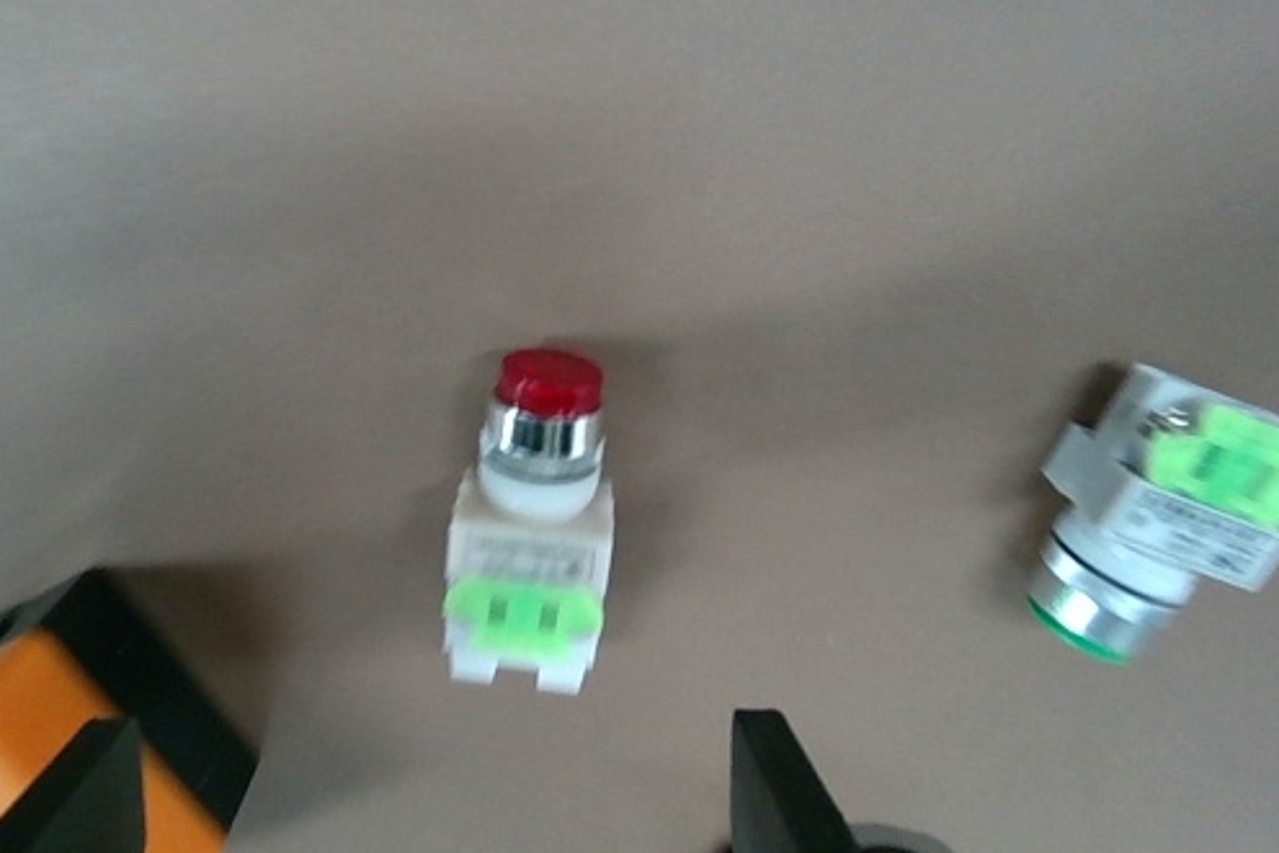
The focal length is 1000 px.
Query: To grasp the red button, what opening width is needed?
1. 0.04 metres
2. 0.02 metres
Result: 2
